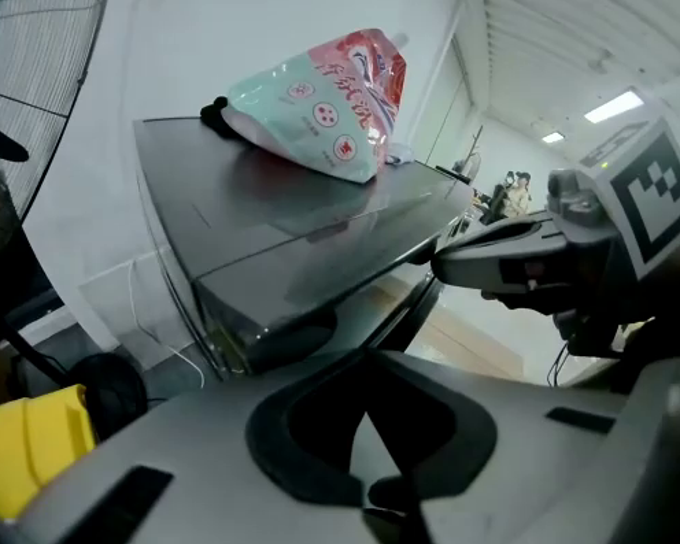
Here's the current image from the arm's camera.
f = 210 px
Not the pixel distance, the real one: how far is the spot at pixel <524, 196> from the spot at pixel <262, 304>? Use millimetres. Digits only.
Answer:
4716
Quick one: depth of the spot at pixel <320, 274>? Use millimetres. Digits only.
Answer:
101
Quick one: depth of the spot at pixel <324, 203>? Use millimetres. Digits only.
Answer:
138
Which of the spot at pixel <262, 304> and the spot at pixel <524, 196> is at the front, depth-wise?
Answer:
spot at pixel <262, 304>
Tell me the distance from the viewpoint to the spot at pixel <241, 345>. Use millimetres. Digits only.
Answer:
76
What is the direct line distance between the spot at pixel <320, 274> and the spot at pixel <324, 203>? Use millimetres. Digits only.
Answer:
61
Between the spot at pixel <531, 132> and the spot at pixel <241, 345>, how far is it? Use millimetres. Digits only.
Answer:
5451
Distance of the spot at pixel <374, 204> from camera < 81 millimeters?
Answer:
No.
